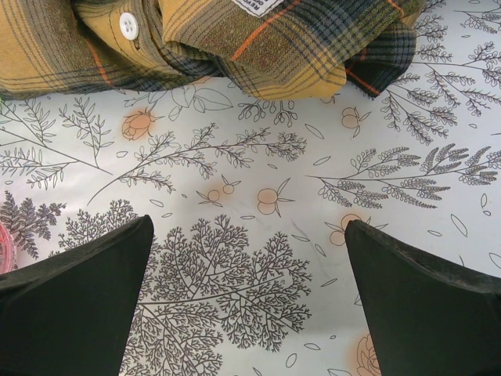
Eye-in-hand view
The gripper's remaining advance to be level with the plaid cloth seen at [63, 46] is 7.4 cm.
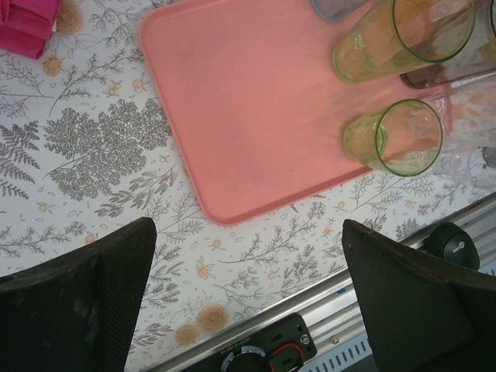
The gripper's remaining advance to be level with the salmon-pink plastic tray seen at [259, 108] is 24.0 cm.
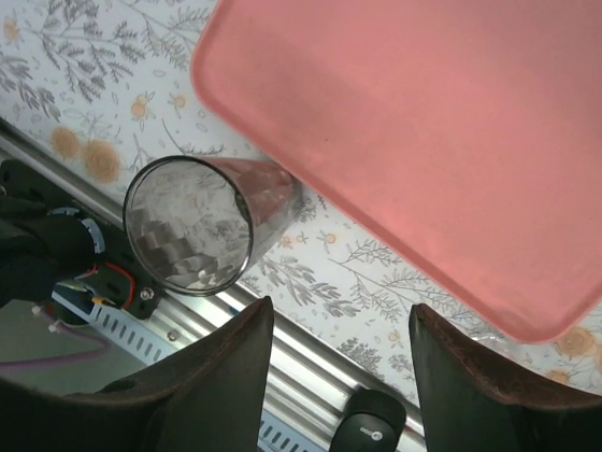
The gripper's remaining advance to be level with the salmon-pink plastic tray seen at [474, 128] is 20.3 cm.
